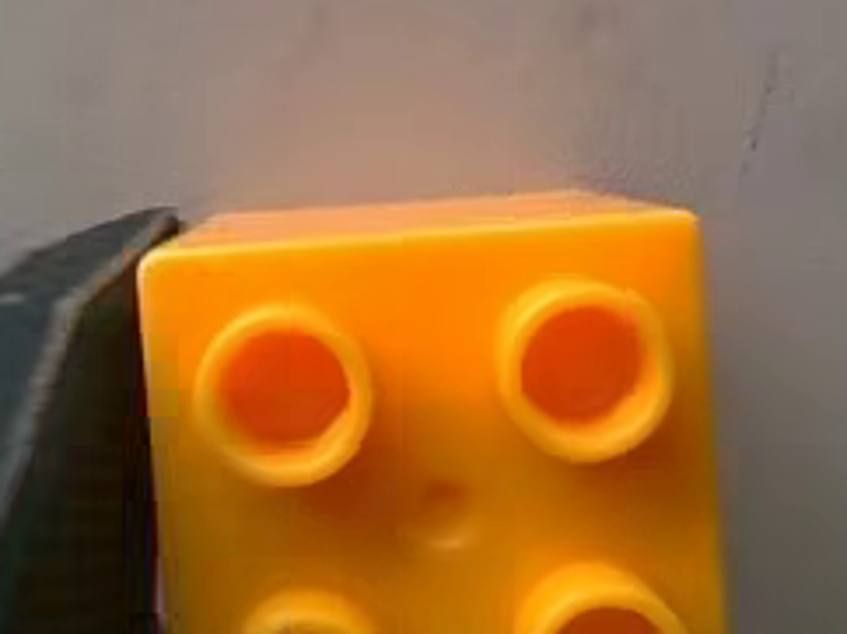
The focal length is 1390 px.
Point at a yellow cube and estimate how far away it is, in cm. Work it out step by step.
Location: (439, 411)
Endpoints: (157, 515), (712, 472)
Span in pixels = √((712 − 157)² + (515 − 472)²) = 557 px
Real span ≈ 3.4 cm
Distance from the camera = focal length × real span / span in pixels = 1390 × 3.4 / 557 = 8.5 cm
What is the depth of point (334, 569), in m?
0.084
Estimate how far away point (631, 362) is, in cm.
8.5
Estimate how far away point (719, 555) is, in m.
0.085
